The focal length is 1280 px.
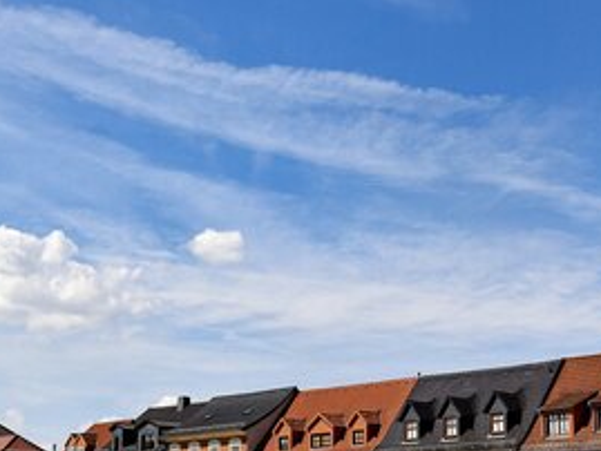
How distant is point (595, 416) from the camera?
59.1 metres

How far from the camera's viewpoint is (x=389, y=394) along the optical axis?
7231cm

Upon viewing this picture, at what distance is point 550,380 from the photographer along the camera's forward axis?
208 ft

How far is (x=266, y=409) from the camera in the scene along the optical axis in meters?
79.0

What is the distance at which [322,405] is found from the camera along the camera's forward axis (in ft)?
251

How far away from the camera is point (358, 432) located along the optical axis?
232 feet

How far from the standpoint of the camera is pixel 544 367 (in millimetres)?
64954
